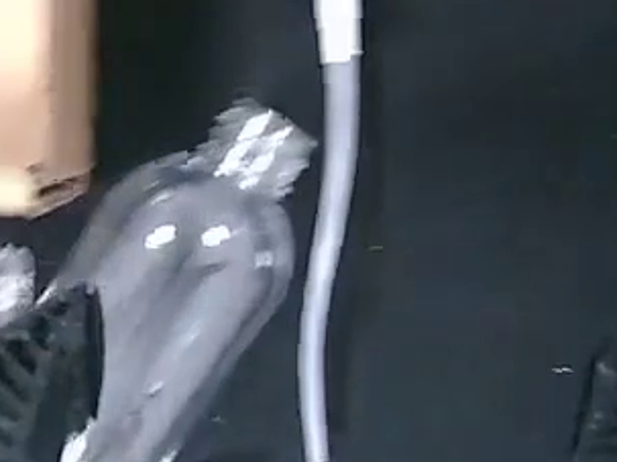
Is the bottle at (x=176, y=273) more than 50 cm from where the picture was taken?
A. Yes
B. No
-> B
Is the spot at pixel (x=135, y=210) more than 27 cm from where the picture was taken?
A. No
B. Yes
-> A
Is the spot at pixel (x=363, y=119) more than 13 cm from where the picture was taken?
A. Yes
B. No
-> A
Is the spot at pixel (x=7, y=92) more than 10 cm from where the picture was taken?
A. Yes
B. No
-> A
Is the spot at pixel (x=174, y=318) more than 11 cm from where the picture was taken?
A. No
B. Yes
-> B
Is the spot at pixel (x=546, y=127) more than 8 cm from where the picture was taken?
A. Yes
B. No
-> A
Estimate the camera's range to the spot at pixel (x=571, y=80).
A. 20.1 cm
B. 12.2 cm
-> A
